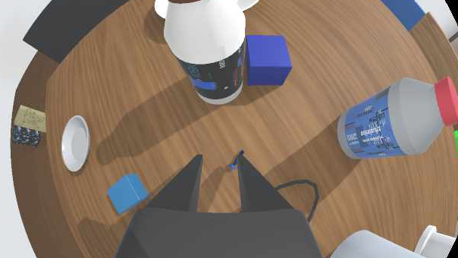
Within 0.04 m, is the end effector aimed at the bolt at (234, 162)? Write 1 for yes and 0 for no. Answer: 1
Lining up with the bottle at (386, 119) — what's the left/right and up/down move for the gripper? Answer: Right: 0.121 m, up: 0.054 m.
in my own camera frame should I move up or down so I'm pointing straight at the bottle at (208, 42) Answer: Up.
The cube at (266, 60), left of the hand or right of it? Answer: Right.
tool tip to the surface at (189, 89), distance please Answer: Roughly 0.082 m.
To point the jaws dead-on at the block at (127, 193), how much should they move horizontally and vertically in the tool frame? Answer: Left: 0.093 m, down: 0.037 m.
